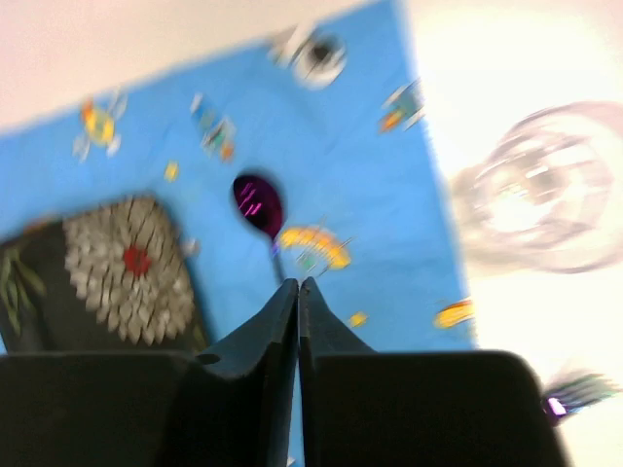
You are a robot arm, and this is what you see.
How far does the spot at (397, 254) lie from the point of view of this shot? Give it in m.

The depth is 0.295 metres.

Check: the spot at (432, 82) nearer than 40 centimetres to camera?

yes

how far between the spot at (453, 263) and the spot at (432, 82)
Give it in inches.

Approximately 5.3 inches.

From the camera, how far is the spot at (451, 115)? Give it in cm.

I'd say 28.2 centimetres.

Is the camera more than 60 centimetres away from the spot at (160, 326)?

no

